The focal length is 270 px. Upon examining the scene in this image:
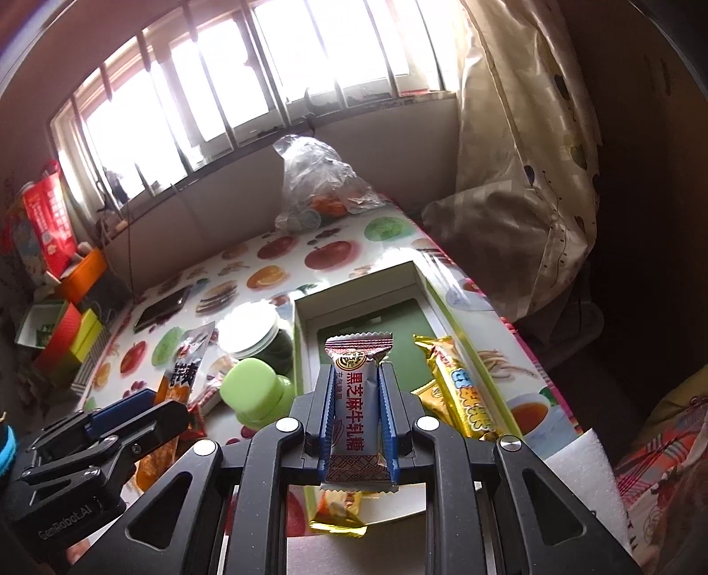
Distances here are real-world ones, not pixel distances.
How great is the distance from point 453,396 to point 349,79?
72.8 centimetres

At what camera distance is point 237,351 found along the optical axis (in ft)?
0.79

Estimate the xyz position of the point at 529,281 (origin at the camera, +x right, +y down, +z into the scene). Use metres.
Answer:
(0.372, -0.041, 0.486)

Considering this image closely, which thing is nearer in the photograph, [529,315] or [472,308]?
[472,308]

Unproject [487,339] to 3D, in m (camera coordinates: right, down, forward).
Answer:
(0.130, 0.037, 0.239)

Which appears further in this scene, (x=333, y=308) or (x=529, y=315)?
(x=529, y=315)

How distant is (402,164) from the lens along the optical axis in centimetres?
62.6

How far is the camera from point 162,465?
0.11m

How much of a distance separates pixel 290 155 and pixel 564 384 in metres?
0.85

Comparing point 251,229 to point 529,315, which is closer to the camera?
point 529,315

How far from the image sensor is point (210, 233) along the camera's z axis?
2.100 ft

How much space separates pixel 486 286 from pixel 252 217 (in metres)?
0.59

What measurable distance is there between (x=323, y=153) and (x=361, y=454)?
0.48 metres

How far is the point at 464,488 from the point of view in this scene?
50mm

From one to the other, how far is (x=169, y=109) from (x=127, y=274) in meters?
0.49

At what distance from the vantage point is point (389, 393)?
0.319ft

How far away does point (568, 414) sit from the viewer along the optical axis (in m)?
0.16

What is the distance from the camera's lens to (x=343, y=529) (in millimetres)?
122

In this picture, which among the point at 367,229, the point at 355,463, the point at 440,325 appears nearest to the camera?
the point at 355,463

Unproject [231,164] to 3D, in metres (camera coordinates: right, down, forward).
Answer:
(-0.298, -0.336, 0.560)

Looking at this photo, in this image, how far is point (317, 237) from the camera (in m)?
0.53

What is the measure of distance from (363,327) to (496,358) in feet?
0.47

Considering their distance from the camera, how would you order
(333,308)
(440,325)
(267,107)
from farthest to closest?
(267,107) → (333,308) → (440,325)
